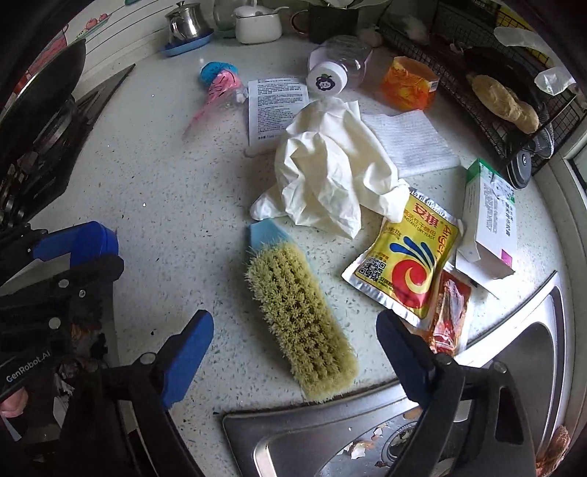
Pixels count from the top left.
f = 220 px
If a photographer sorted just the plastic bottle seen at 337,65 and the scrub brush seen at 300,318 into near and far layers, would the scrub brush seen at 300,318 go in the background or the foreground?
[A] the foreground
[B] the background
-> A
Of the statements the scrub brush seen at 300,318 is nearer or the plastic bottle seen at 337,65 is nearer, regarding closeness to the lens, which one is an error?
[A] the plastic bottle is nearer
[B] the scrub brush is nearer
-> A
